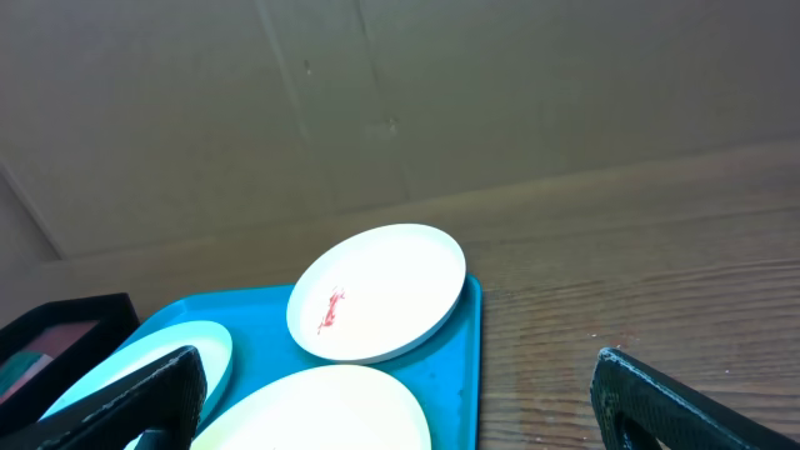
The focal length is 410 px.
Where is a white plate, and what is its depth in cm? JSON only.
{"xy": [374, 290], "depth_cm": 43.2}
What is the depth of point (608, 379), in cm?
8.8
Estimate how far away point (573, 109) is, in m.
0.543
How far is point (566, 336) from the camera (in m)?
0.319
